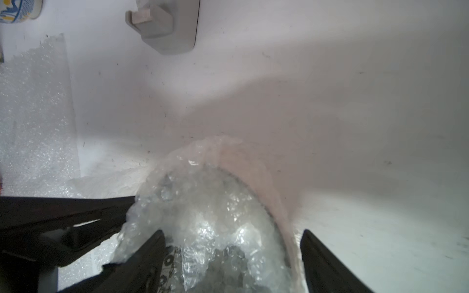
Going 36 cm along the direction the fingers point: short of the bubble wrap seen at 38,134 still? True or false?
False
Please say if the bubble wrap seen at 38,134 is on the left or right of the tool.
Left, as far as I can tell.
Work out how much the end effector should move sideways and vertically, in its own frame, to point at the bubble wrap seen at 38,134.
It's 35.6 cm to the left and 3.0 cm down.
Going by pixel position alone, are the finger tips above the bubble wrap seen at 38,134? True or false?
False.
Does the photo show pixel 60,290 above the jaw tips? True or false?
False.
